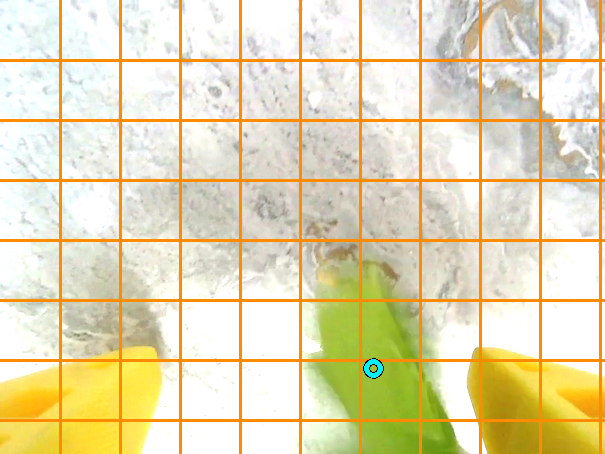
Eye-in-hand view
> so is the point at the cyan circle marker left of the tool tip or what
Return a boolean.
false
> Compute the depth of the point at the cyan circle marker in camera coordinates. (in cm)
10.4 cm
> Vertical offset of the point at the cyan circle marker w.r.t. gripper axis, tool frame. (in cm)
0.9 cm down
